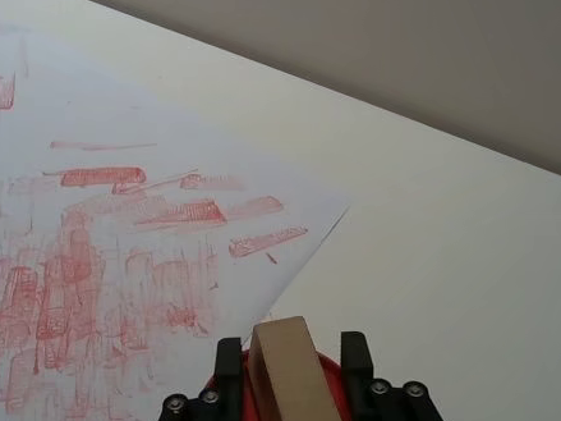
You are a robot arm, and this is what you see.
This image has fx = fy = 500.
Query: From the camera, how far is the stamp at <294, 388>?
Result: 14.5 cm
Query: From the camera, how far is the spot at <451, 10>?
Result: 30.4 cm
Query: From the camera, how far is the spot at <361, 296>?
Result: 24.1 cm
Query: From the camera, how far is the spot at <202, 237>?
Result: 24.9 cm
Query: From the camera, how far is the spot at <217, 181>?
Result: 27.7 cm
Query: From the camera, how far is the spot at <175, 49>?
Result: 36.5 cm
